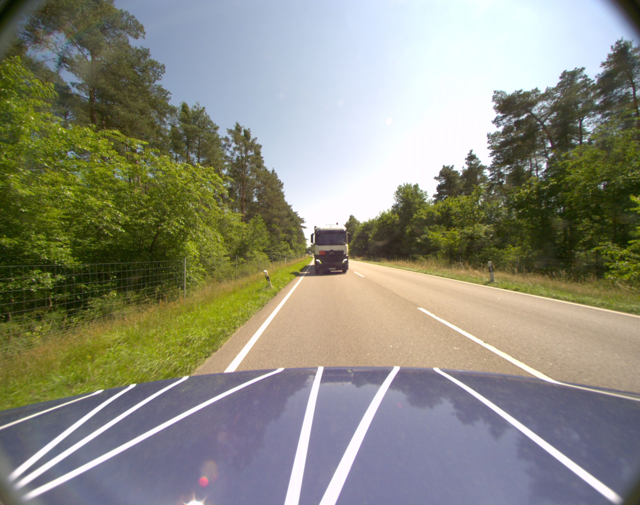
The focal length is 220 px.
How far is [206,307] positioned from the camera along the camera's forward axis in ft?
23.4

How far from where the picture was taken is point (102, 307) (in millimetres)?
7172

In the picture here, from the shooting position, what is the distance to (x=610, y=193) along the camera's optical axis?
49.0 feet

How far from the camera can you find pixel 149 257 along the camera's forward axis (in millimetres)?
9840

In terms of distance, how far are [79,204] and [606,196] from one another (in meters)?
28.6

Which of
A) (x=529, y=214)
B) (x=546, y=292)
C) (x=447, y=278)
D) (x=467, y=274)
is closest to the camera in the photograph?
(x=546, y=292)

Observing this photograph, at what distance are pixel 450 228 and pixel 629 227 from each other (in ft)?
53.4

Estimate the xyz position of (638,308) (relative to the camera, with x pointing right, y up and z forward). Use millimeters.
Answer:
(8688, -1456, 6148)

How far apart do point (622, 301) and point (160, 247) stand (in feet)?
59.5

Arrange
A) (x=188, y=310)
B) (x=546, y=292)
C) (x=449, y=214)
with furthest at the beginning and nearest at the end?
1. (x=449, y=214)
2. (x=546, y=292)
3. (x=188, y=310)

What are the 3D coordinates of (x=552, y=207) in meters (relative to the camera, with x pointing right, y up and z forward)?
(20.27, 4.13, 19.69)

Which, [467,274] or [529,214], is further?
[529,214]

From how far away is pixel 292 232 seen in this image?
174ft

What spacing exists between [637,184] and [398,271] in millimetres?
15919

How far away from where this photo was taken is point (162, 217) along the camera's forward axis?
8969mm

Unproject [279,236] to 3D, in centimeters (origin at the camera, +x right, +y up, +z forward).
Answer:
(-827, 367, 4469)

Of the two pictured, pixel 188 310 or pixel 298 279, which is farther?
pixel 298 279

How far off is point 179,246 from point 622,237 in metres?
27.3

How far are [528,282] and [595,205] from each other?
13863 mm

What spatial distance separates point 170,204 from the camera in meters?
10.1

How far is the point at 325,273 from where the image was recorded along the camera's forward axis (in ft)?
59.0

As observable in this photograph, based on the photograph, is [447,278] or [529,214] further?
[529,214]

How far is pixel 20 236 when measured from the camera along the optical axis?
5.38 m
